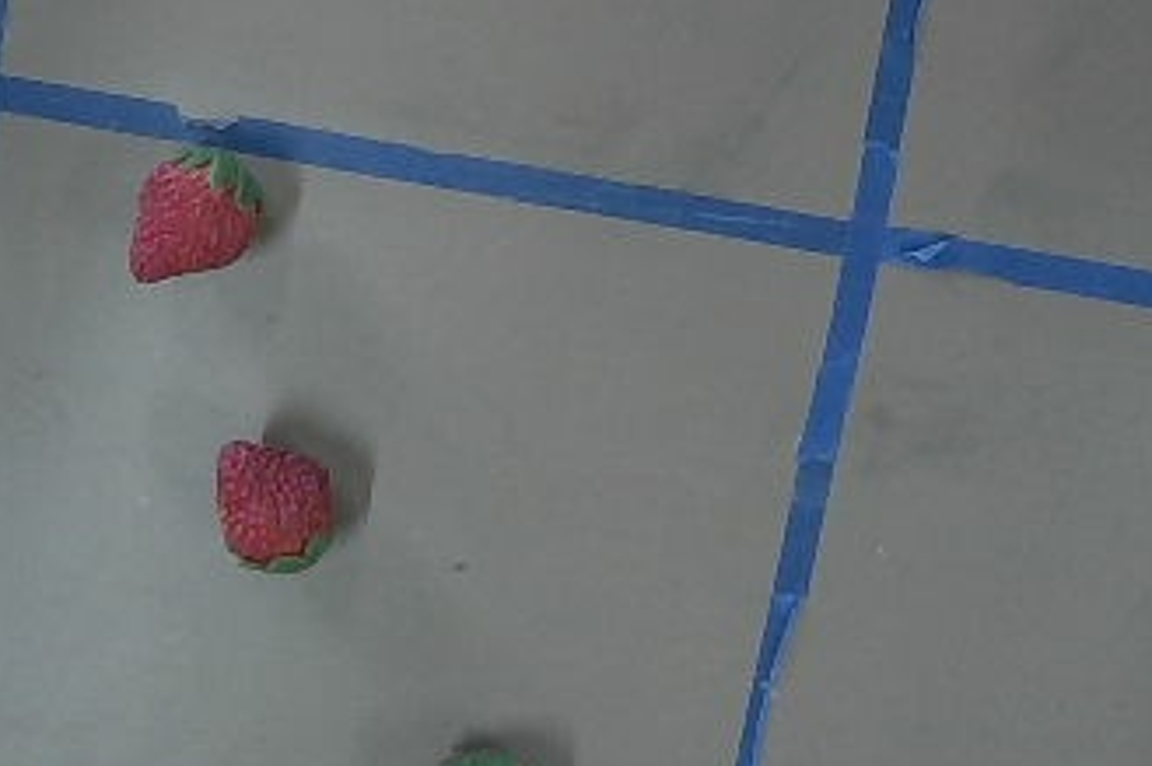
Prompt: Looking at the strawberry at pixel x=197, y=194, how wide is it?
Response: Approx. 3.1 cm.

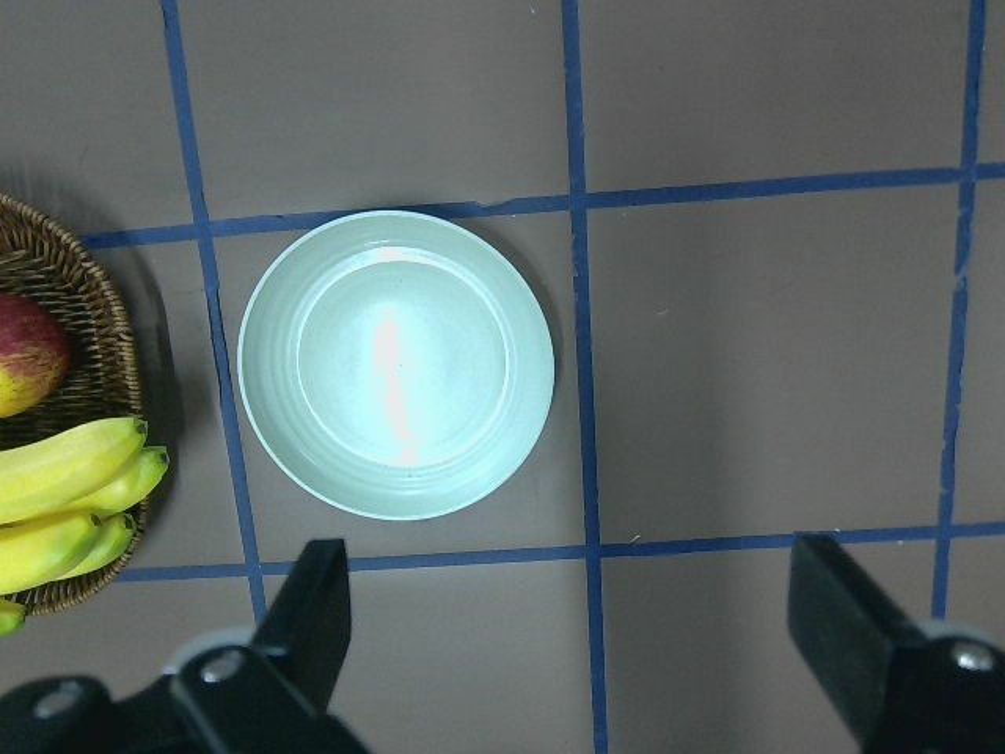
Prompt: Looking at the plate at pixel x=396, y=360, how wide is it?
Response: Approx. 19.7 cm.

